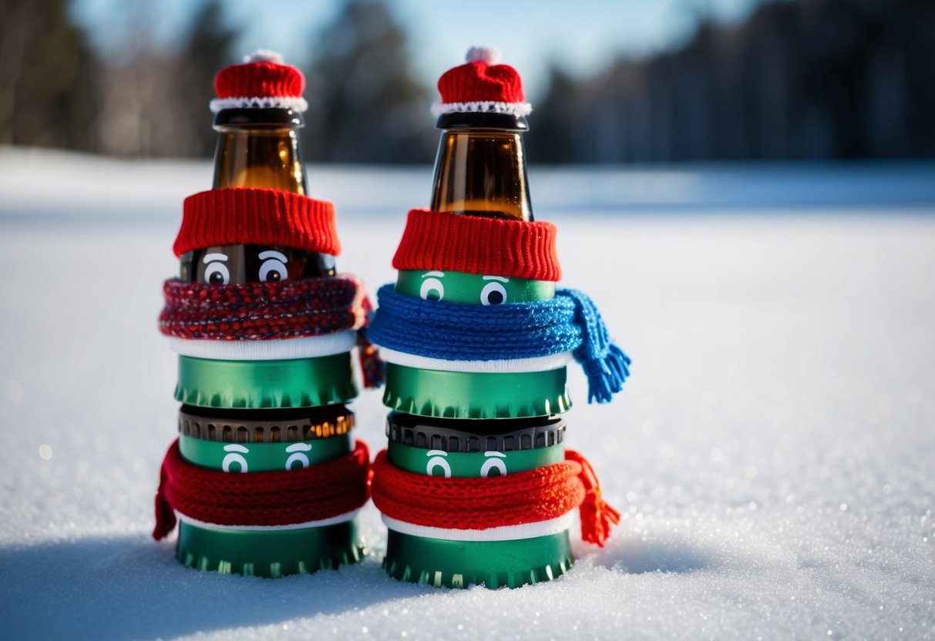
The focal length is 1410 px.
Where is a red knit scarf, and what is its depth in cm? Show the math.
Pixel: (496, 498)
Endpoints: (374, 495), (619, 513)
Size in the image = √((619 - 374)² + (513 - 495)²) = 246 px
True size ≈ 7.6 cm
Distance from the camera = focal length × true size / size in the image = 1410 × 7.6 / 246 = 43.6 cm
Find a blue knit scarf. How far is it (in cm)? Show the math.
Pixel: (503, 333)
Endpoints: (374, 316), (628, 357)
Size in the image = √((628 - 374)² + (357 - 316)²) = 257 px
True size ≈ 7.9 cm
Distance from the camera = focal length × true size / size in the image = 1410 × 7.9 / 257 = 43.3 cm
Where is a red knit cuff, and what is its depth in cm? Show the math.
Pixel: (479, 245)
Endpoints: (402, 239), (556, 253)
Size in the image = √((556 - 402)² + (253 - 239)²) = 155 px
True size ≈ 4.7 cm
Distance from the camera = focal length × true size / size in the image = 1410 × 4.7 / 155 = 42.8 cm
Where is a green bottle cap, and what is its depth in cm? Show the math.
Pixel: (269, 548)
Endpoints: (176, 550), (363, 548)
Size in the image = √((363 - 176)² + (550 - 548)²) = 187 px
True size ≈ 6.0 cm
Distance from the camera = focal length × true size / size in the image = 1410 × 6.0 / 187 = 45.2 cm
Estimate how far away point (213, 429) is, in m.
0.449
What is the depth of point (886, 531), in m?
0.485
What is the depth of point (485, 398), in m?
0.428
